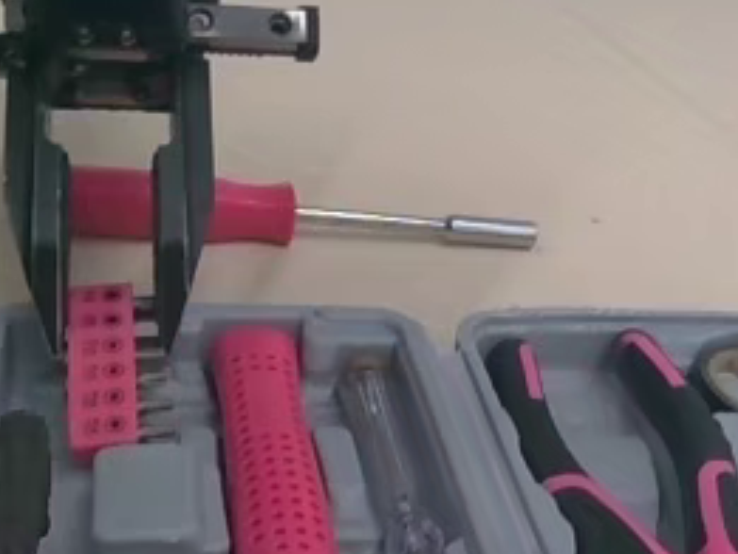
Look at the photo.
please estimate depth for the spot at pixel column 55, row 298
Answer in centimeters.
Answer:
27.2
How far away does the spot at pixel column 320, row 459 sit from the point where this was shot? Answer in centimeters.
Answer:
26.2
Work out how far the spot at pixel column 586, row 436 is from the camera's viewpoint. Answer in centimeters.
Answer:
28.6
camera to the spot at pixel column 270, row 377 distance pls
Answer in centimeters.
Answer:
27.5
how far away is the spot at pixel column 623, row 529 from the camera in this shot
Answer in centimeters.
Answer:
24.7
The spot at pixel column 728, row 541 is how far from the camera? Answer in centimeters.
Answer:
24.4
